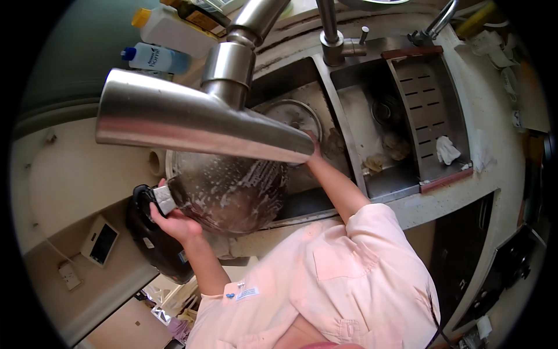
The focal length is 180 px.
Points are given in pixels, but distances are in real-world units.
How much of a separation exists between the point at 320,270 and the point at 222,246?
44.5cm

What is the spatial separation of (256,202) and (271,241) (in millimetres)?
215

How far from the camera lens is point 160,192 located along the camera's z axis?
268mm

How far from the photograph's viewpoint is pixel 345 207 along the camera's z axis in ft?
1.122

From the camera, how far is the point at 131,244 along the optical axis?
44.4 centimetres

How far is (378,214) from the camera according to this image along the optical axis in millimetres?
272

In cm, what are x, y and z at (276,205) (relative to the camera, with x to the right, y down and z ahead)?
(-1.5, 6.7, 42.3)

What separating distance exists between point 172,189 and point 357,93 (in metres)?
0.645

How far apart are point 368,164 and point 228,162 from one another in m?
0.472

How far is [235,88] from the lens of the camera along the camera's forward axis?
75mm

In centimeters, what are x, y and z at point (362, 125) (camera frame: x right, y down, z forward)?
(28.9, -19.0, 57.8)

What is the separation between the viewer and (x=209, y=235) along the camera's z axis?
54.4 cm

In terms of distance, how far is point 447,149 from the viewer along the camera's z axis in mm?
341

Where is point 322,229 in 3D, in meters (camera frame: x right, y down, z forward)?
(0.088, 0.116, 0.382)

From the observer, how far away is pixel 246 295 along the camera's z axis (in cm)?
23.4

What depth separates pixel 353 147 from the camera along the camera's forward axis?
39.0cm
